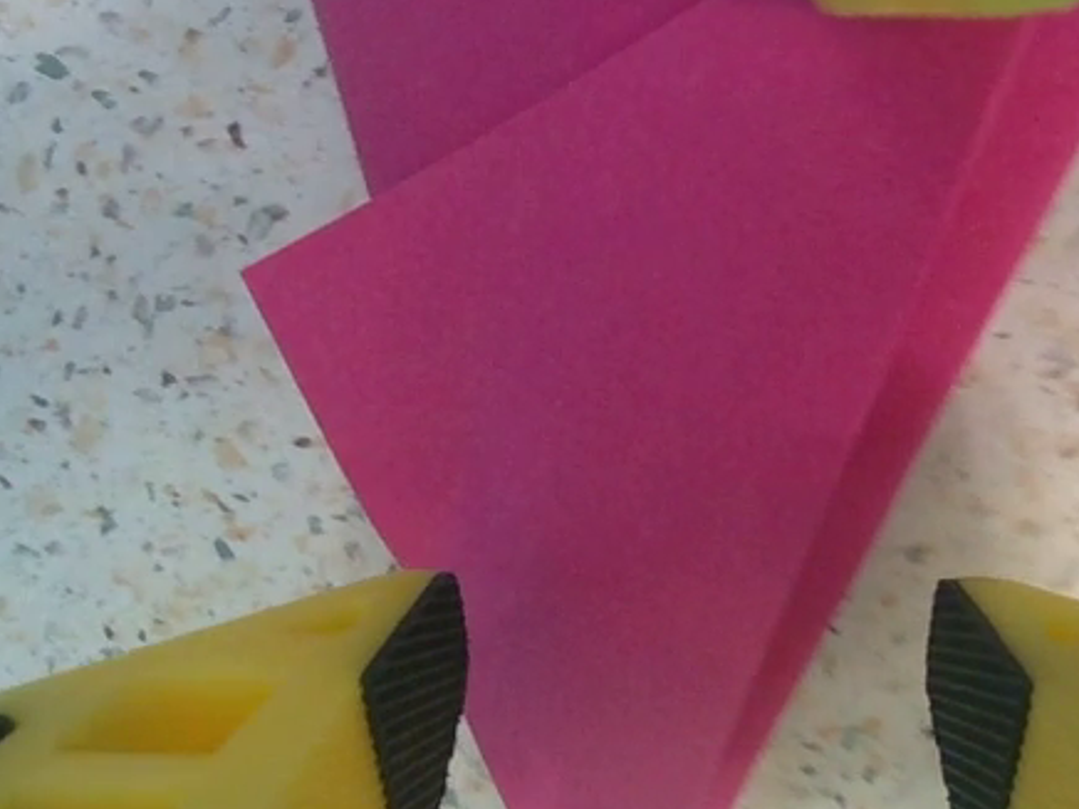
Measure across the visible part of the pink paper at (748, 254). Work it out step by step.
True size ≈ 9.4 cm
Endpoints: (250, 279), (1022, 241)
Size in pixels = √((1022 − 250)² + (279 − 241)²) = 773 px
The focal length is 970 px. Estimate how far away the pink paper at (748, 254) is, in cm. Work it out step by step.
Distance = focal length × true size / size in pixels = 970 × 9.4 / 773 = 11.8 cm
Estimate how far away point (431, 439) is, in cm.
11.6
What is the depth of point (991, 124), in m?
0.105
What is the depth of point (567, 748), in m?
0.112
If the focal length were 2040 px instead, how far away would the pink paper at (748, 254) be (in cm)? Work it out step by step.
Distance = focal length × true size / size in pixels = 2040 × 9.4 / 773 = 24.8 cm
